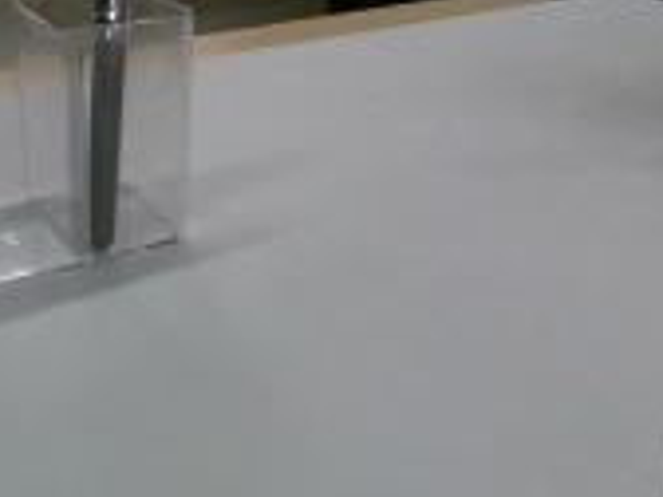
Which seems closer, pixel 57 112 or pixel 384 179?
pixel 57 112

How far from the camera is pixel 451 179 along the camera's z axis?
0.402 m

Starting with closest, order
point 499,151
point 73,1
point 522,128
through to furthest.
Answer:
point 73,1 < point 499,151 < point 522,128

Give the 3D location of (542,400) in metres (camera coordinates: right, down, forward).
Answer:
(0.062, 0.046, 0.267)

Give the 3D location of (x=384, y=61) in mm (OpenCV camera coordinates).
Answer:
(29, -112, 540)

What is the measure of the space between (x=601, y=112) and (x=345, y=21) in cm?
25.1

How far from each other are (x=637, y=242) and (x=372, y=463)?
0.601 feet

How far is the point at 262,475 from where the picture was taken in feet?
0.730

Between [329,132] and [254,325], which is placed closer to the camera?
[254,325]

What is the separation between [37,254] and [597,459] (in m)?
0.187

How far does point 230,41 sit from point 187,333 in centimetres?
39.2

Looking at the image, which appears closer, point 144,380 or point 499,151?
point 144,380

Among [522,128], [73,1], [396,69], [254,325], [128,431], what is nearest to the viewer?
[128,431]

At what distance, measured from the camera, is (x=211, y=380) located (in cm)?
25.4

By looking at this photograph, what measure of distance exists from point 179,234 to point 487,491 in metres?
0.153

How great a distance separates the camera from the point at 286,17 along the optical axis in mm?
1995

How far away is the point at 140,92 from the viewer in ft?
0.930

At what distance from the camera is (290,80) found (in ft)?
1.630

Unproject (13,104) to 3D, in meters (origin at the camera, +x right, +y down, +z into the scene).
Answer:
(-0.097, -0.044, 0.255)

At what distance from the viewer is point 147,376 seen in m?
0.251

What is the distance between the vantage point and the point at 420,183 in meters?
0.395

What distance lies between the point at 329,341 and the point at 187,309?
4.9cm

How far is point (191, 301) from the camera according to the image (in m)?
0.289
